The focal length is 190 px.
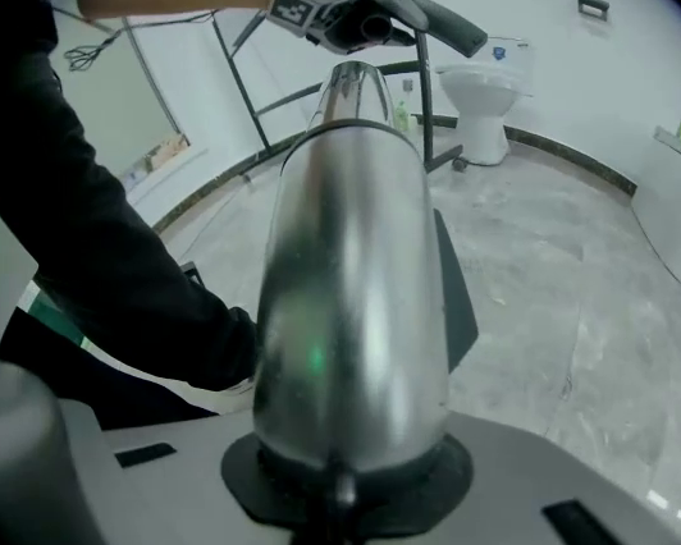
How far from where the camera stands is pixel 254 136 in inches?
59.46

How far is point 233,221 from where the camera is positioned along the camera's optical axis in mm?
892

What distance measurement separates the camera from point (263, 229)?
0.741 meters

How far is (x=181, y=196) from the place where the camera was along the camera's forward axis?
1308 millimetres

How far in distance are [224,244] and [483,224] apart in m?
0.933

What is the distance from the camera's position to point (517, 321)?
0.284 meters

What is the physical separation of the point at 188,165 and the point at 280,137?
33.73 inches

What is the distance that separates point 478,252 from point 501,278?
0.088 m

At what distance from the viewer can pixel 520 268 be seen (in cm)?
35.6

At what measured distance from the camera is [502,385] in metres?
0.225

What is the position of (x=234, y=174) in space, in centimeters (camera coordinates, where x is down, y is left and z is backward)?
(-88.1, 93.3, -154.6)

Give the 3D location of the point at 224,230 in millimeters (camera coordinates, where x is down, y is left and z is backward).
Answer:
(-206, 550, -854)

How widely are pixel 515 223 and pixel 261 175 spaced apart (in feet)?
4.952

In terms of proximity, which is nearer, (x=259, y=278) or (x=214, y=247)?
(x=259, y=278)

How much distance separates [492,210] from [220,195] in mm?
1693

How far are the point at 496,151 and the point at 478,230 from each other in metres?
0.610

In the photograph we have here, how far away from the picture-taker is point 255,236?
0.722 meters

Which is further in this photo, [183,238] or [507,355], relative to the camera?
[183,238]

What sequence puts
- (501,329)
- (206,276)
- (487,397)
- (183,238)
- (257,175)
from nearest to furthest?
(487,397) → (501,329) → (206,276) → (183,238) → (257,175)

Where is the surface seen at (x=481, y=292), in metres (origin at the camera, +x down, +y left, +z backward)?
(0.036, -0.295, -0.346)

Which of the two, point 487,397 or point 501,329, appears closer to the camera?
point 487,397

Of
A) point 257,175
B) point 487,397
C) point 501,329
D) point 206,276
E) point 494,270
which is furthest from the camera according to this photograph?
point 257,175

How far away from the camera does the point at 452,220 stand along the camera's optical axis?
0.511 meters
